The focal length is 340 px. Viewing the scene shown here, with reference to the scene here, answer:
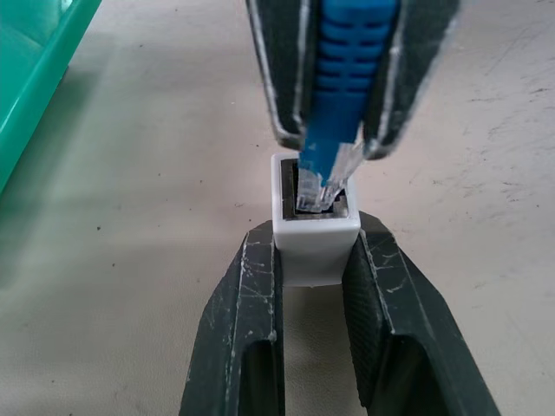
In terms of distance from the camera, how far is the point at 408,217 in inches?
4.41

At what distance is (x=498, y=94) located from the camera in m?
0.139

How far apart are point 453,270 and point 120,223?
107mm

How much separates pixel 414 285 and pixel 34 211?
0.124 m

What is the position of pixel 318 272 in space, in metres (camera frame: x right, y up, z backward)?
(0.011, -0.016, -0.087)

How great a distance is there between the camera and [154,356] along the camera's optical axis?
0.092 m

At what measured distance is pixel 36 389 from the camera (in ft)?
0.294

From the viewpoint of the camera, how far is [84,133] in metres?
0.138

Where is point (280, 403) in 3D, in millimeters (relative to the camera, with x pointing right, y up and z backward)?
(1, -39, -68)

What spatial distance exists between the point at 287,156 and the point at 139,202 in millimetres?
63

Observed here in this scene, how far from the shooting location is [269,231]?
0.082 m

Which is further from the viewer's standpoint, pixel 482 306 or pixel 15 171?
pixel 15 171

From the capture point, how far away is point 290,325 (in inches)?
3.57

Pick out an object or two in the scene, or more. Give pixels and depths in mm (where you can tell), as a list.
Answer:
- blue cable (348, 70)
- white coupler (315, 237): 75 mm

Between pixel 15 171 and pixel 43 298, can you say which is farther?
pixel 15 171

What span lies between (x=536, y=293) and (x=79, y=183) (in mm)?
153

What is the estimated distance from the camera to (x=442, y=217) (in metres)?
0.112
